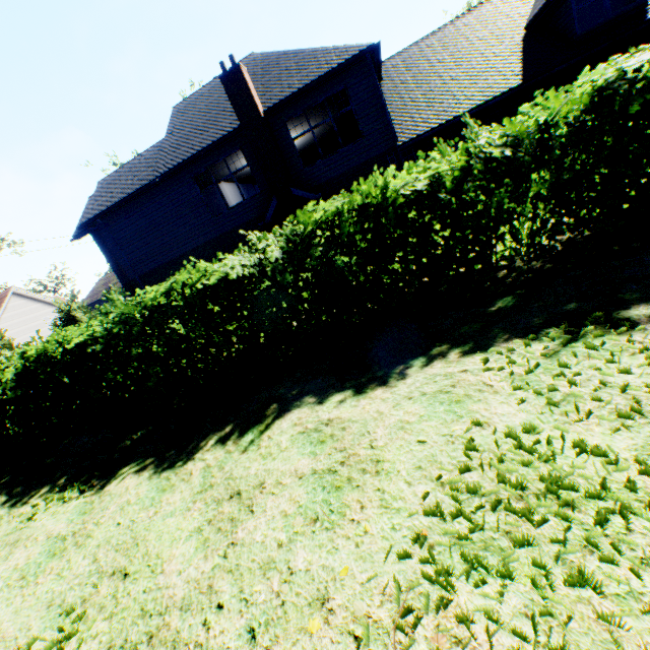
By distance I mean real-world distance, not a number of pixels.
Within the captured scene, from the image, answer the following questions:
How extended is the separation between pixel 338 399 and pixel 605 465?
261cm

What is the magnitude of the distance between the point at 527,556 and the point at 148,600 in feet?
10.2

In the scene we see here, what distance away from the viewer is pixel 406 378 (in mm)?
3926

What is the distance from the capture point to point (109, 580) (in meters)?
3.34

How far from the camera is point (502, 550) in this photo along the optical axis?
6.22ft

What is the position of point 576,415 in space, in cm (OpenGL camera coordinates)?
(204, -74, -264)

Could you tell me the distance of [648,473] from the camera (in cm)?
204

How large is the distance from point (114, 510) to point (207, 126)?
16.2 m

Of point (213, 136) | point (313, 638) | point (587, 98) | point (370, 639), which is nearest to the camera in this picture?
point (370, 639)

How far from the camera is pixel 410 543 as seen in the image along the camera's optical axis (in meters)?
2.13

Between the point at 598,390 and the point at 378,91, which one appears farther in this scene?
the point at 378,91

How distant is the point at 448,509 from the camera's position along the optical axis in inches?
88.4

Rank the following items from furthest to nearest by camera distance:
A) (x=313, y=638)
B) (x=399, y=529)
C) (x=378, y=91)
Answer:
(x=378, y=91) → (x=399, y=529) → (x=313, y=638)

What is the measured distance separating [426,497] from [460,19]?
20715 millimetres

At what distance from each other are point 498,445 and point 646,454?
89 centimetres

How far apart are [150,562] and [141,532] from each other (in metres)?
0.64

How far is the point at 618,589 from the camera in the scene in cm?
160

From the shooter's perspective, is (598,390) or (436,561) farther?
(598,390)

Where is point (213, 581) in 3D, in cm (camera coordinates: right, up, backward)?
(-90, -208, -264)

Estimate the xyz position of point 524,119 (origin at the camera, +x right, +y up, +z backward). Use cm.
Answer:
(278, 286, -453)

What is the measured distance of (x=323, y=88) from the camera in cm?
1290

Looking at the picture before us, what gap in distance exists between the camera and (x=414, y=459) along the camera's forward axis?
274 cm
